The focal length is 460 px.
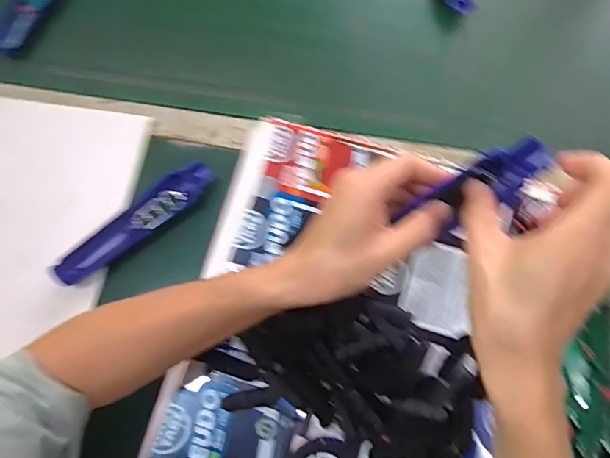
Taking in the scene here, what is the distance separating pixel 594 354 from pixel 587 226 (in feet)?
0.670

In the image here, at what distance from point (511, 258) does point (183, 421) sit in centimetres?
31.8

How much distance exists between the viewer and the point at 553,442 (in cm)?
24.8

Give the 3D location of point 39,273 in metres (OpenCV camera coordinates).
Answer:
(-0.283, 0.048, 0.521)

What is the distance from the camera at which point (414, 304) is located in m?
0.431

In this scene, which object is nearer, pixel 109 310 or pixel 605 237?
pixel 605 237

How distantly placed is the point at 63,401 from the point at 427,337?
297 millimetres

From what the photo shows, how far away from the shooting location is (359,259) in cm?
30.7

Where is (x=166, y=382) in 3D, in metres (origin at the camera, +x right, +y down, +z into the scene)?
(-0.125, 0.141, 0.436)

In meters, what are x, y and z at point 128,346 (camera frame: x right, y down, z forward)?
(-0.125, 0.084, 0.343)

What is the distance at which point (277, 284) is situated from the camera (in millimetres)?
318

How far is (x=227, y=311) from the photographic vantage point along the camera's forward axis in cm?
33.1

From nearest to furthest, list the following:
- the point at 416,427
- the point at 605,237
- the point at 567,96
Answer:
the point at 605,237, the point at 416,427, the point at 567,96

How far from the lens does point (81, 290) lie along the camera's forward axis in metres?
0.475

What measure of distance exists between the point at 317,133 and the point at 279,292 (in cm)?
22.4

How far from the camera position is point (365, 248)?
1.002ft

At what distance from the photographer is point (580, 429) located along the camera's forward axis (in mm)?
371

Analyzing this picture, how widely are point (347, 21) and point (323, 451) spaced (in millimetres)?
489

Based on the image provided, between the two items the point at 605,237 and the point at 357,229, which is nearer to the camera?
the point at 605,237

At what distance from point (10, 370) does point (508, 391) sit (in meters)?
0.339

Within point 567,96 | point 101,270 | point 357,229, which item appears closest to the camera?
point 357,229

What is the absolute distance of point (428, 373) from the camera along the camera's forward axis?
1.324 ft

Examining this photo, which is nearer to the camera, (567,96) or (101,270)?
(101,270)
